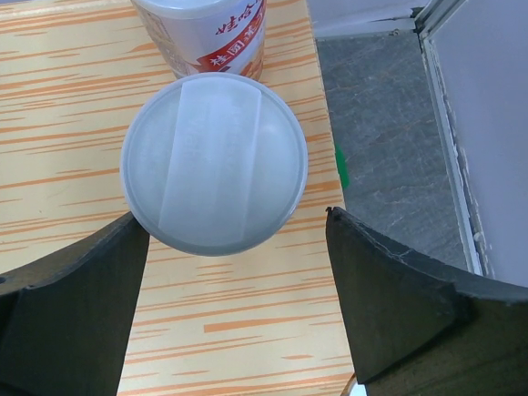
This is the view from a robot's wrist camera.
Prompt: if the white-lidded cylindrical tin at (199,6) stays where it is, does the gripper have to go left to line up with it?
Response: Yes.

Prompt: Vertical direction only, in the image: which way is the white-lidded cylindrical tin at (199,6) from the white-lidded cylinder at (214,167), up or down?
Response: Up.

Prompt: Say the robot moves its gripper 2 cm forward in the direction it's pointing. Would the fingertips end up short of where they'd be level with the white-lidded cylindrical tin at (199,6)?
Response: Yes.

